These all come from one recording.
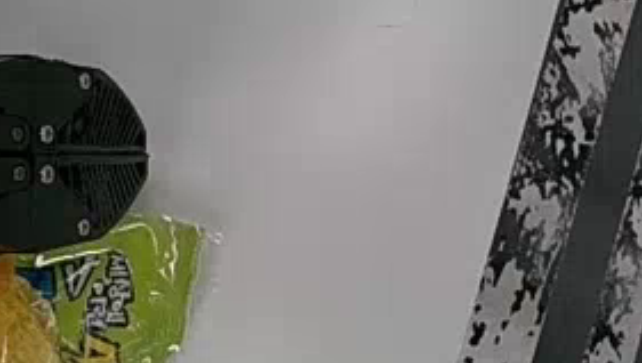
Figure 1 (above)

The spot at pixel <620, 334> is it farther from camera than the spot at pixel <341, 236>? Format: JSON {"answer": true}
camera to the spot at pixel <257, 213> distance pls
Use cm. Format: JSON {"answer_cm": 25.2}
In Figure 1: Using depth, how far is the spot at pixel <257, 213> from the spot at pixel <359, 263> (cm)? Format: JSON {"answer_cm": 7.5}
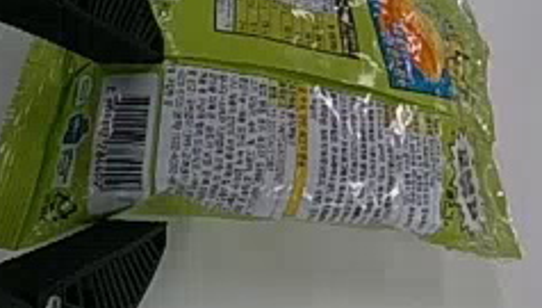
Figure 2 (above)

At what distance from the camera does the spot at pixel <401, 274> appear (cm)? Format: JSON {"answer_cm": 26.3}
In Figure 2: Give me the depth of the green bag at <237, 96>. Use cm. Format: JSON {"answer_cm": 19.4}
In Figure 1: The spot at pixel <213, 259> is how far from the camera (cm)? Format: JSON {"answer_cm": 24.2}
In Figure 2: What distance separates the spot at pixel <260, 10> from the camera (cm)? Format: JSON {"answer_cm": 21.1}
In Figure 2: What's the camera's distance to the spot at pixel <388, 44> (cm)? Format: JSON {"answer_cm": 23.5}
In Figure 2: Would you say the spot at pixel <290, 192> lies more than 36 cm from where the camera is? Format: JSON {"answer": false}
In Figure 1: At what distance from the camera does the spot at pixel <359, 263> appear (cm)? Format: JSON {"answer_cm": 29.2}
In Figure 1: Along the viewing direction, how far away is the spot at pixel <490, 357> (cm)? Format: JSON {"answer_cm": 161.8}
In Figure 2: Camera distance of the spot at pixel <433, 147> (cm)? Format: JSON {"answer_cm": 23.2}
